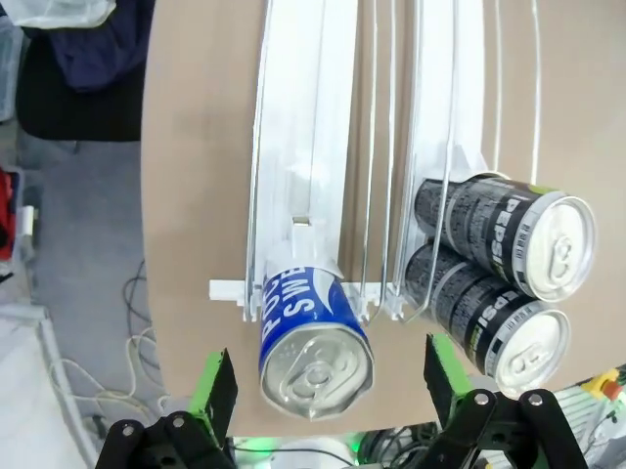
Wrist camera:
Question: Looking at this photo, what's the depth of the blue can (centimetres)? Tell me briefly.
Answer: 14.4 centimeters.

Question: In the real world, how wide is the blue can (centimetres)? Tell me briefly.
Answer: Looks like 4.6 centimeters.

